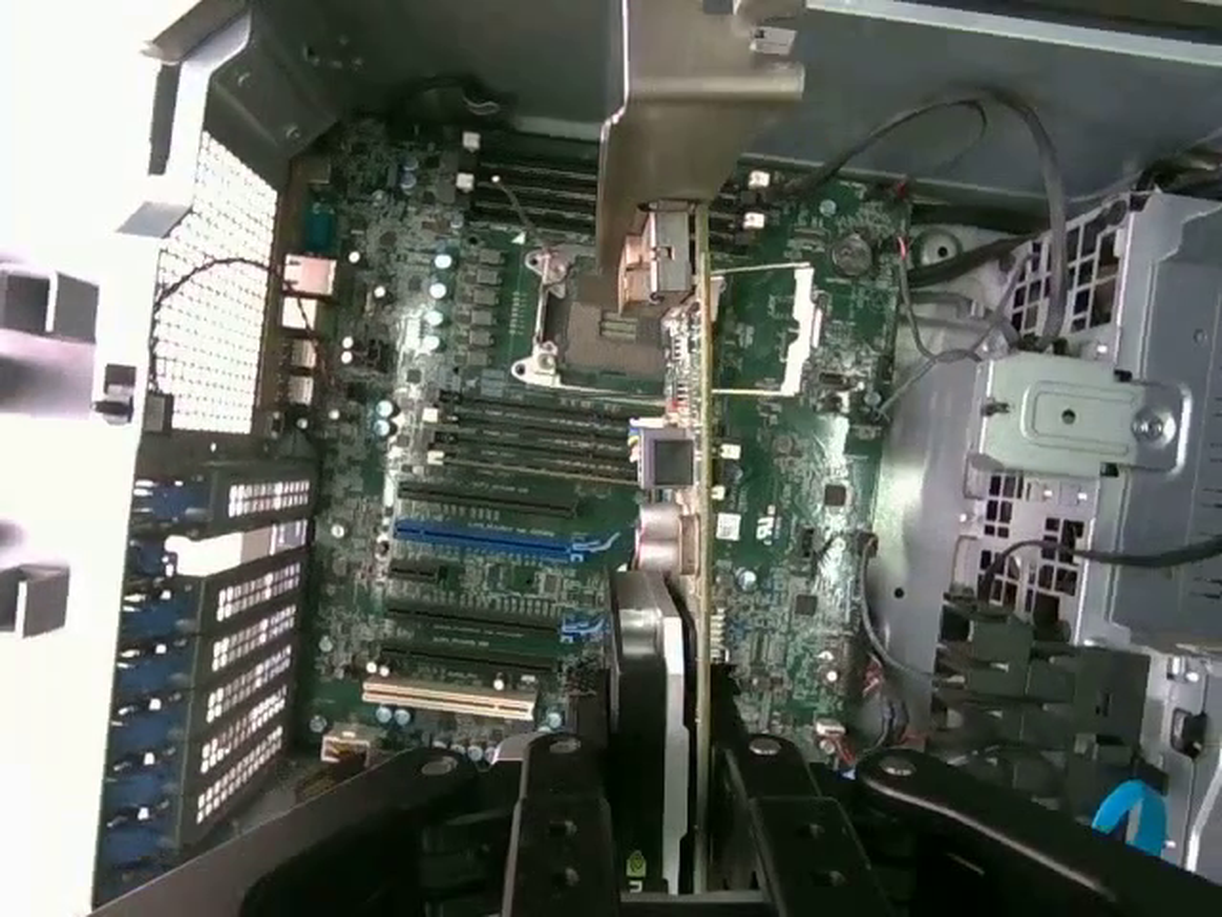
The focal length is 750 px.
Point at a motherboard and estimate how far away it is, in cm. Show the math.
Location: (485, 392)
Edge pixels: (300, 435), (872, 490)
Span in the image = √((872 − 300)² + (490 − 435)²) = 575 px
Physical span ≈ 29.5 cm
Distance from the camera = focal length × physical span / span in the image = 750 × 29.5 / 575 = 38.5 cm
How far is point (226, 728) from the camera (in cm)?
30.8
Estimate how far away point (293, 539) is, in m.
0.360
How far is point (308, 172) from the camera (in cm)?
35.5
